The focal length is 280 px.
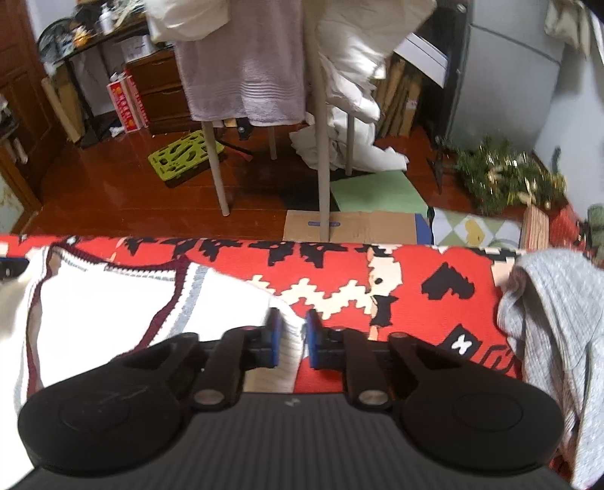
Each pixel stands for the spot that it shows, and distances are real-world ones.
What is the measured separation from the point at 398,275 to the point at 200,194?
974mm

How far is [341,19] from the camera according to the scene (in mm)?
382

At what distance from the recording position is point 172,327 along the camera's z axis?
0.162 metres

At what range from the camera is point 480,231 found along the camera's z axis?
78.3cm

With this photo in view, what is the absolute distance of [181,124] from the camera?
135.7cm

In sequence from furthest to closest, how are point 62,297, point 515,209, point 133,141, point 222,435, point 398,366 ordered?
1. point 133,141
2. point 515,209
3. point 62,297
4. point 398,366
5. point 222,435

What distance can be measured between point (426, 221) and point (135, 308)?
85.4 centimetres

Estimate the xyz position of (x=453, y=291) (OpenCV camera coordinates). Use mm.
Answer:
(112, 31, 169)

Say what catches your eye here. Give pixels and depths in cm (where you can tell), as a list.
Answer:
- pale chair leg [322, 151]: 60.3 cm
- blanket [407, 287]: 17.6 cm
- grey knitted garment [555, 320]
- flattened cardboard sheet [351, 226]: 83.8 cm

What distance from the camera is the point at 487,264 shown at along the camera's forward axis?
0.178m

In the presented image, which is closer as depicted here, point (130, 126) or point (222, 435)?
point (222, 435)

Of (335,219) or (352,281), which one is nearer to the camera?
(352,281)

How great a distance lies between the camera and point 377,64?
436 mm

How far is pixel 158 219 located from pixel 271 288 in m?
0.940

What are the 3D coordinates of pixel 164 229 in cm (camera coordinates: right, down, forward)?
(-46.0, -6.5, 94.1)

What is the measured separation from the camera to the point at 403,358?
70mm

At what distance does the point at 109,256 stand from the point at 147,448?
229 millimetres

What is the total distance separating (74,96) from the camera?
149.2 cm
